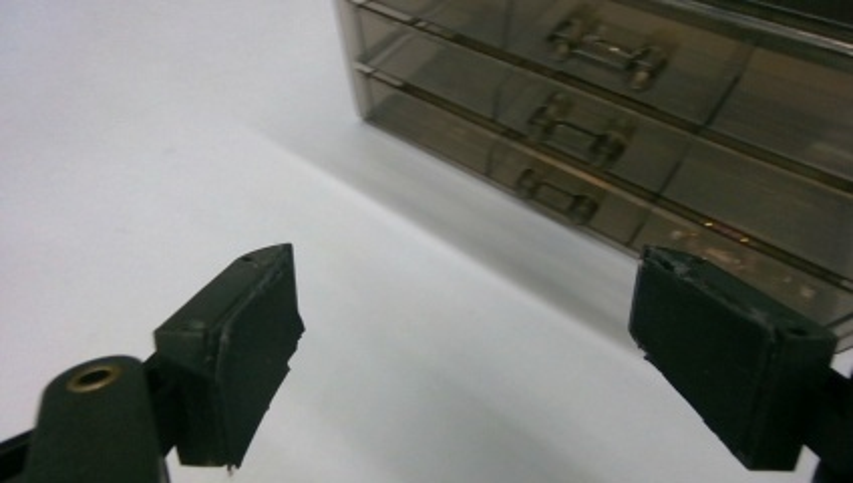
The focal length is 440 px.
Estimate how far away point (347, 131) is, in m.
0.240
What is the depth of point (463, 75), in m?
0.177
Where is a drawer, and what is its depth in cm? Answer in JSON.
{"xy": [785, 113], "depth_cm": 11.8}
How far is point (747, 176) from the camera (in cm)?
13.6
